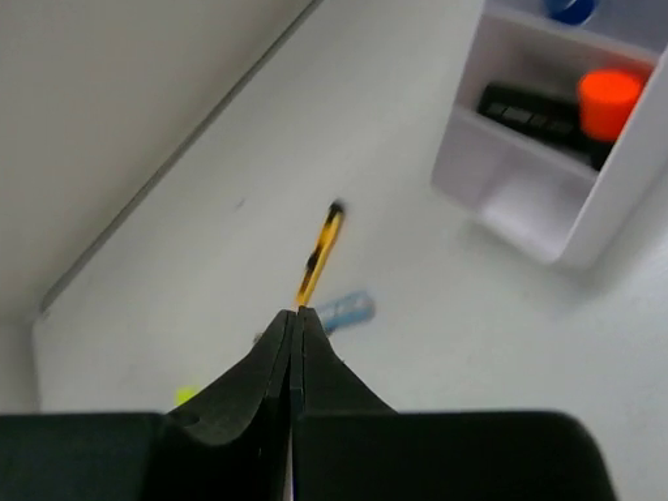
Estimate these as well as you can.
Ranking the orange cap at column 608, row 93 and the yellow pen at column 330, row 230 by distance from the camera, which comes out farther? Answer in a sentence. Answer: In this photo, of the orange cap at column 608, row 93 and the yellow pen at column 330, row 230, the more distant one is the yellow pen.
How wide is the orange cap at column 608, row 93, for grasping purposes, in meters? Answer in a sentence. Answer: To grasp the orange cap at column 608, row 93, the gripper must open about 0.024 m.
